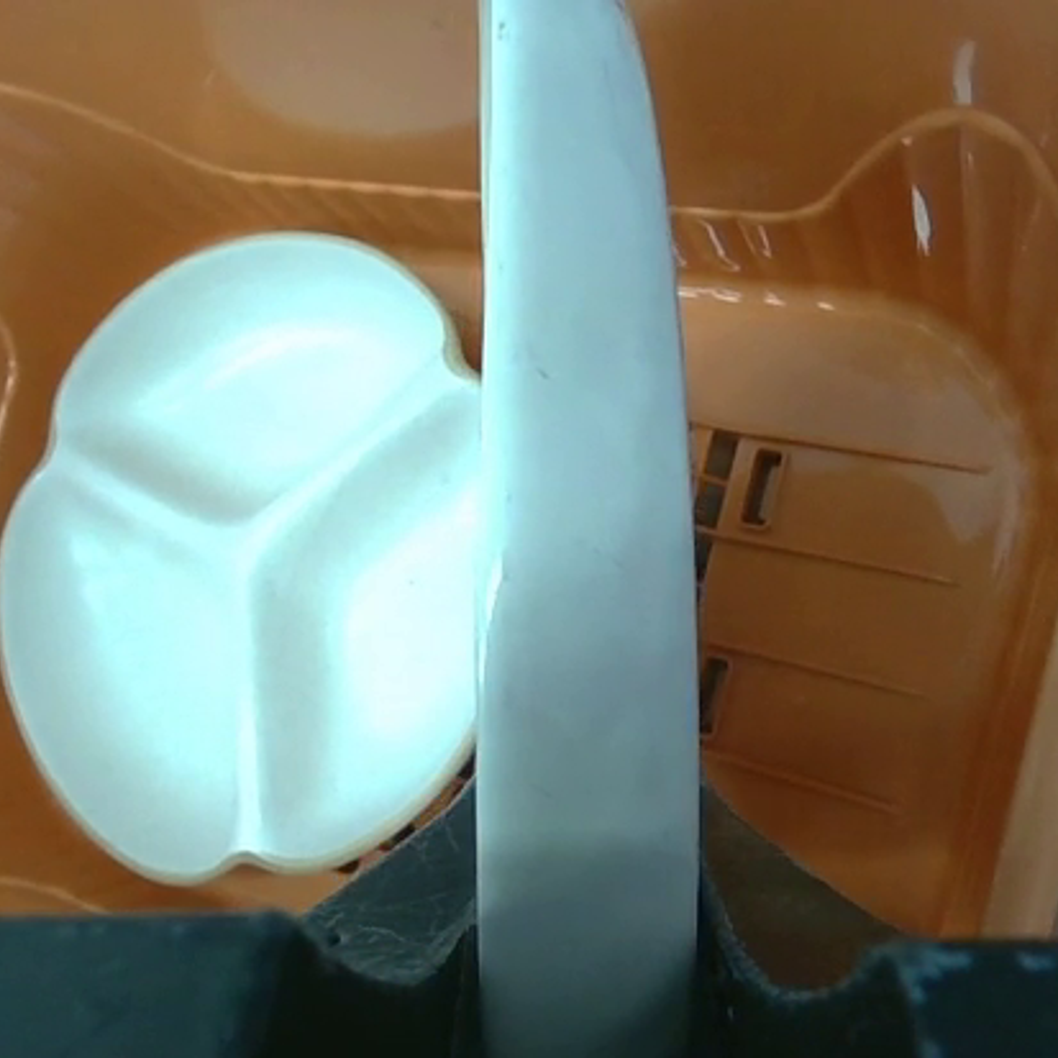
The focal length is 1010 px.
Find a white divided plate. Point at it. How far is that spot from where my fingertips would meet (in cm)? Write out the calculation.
Where the fingertips would meet: pixel (595, 752), depth ~ 14.9 cm
White divided plate: pixel (239, 549), depth ~ 32.6 cm
Forward = object depth - fingertip depth = 32.6 - 14.9 = 17.7 cm
Right of the fingertips ~ -11.7 cm
Down from the fingertips ~ -4.4 cm
Straight-line distance = sqrt(forward**2 + right**2 + down**2) = sqrt(17.7**2 + (-11.7)**2 + (-4.4)**2) = 21.7 cm
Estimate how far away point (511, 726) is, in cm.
8.0
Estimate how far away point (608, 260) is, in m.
0.086
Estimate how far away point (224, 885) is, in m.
0.344
